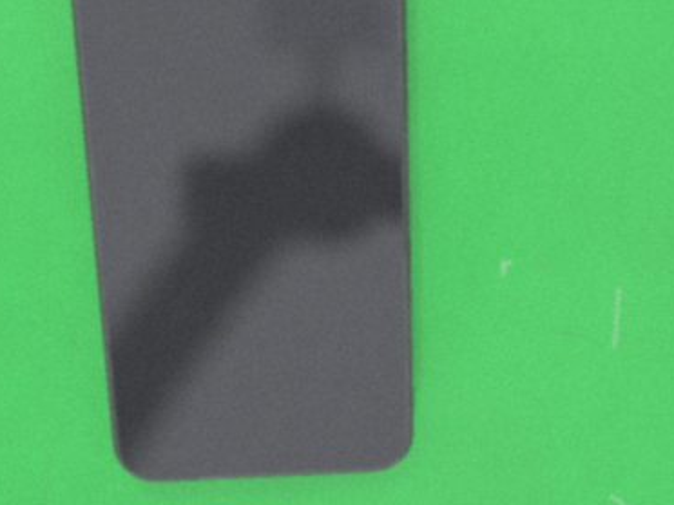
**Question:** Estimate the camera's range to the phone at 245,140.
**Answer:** ~0.227 meters

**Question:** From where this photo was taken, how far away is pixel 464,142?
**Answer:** ~0.236 meters

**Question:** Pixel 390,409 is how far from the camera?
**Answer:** ~0.244 meters

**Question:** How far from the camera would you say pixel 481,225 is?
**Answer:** ~0.241 meters

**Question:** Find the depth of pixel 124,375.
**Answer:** ~0.241 meters

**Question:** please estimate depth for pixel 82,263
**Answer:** ~0.242 meters

